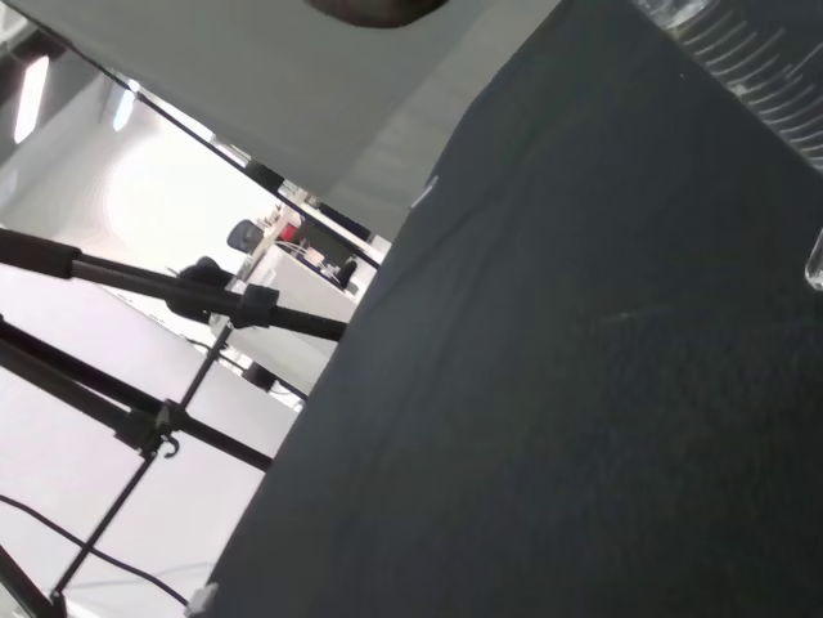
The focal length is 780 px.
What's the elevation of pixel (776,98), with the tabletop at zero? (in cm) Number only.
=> 4.7
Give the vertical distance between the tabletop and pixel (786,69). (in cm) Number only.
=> 5.0
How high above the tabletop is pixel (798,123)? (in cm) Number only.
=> 4.0
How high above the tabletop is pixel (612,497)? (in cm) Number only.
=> 0.0
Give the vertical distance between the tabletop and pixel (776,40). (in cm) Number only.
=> 5.5
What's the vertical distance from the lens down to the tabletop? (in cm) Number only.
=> 10.6
